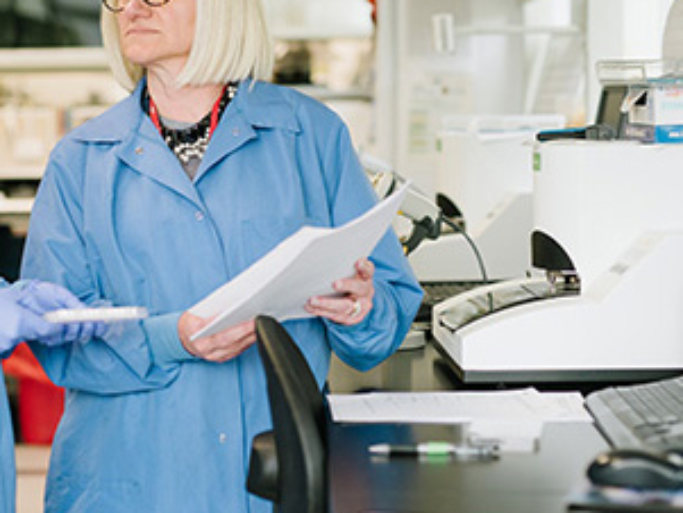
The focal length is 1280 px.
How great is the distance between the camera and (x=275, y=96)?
1.93 m

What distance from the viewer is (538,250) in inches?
92.7

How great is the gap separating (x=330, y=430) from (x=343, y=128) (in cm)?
52

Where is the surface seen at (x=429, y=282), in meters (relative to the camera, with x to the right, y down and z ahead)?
(0.20, 0.06, 2.91)

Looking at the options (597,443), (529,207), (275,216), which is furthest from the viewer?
(529,207)

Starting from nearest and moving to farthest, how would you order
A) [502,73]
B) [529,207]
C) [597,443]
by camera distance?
1. [597,443]
2. [529,207]
3. [502,73]

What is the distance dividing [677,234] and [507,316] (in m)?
0.28

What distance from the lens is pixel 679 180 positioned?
6.83 feet

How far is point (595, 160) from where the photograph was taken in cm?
211

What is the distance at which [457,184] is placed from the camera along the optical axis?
3.70 meters

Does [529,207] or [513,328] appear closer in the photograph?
[513,328]

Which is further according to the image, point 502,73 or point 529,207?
point 502,73

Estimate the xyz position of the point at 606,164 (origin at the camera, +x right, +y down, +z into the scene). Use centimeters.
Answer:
(43, -15, 210)

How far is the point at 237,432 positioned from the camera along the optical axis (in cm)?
184

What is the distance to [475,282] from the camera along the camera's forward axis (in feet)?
9.68

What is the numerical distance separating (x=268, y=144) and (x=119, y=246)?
0.88ft

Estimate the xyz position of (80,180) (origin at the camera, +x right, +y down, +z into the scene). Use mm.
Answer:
(-391, -114, 1898)

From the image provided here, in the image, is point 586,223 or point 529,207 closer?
point 586,223

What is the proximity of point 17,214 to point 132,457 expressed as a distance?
4.36 m

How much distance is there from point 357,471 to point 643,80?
109 centimetres

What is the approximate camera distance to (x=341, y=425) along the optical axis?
1681 millimetres

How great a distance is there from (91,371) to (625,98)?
110 cm

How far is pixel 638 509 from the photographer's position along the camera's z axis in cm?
128
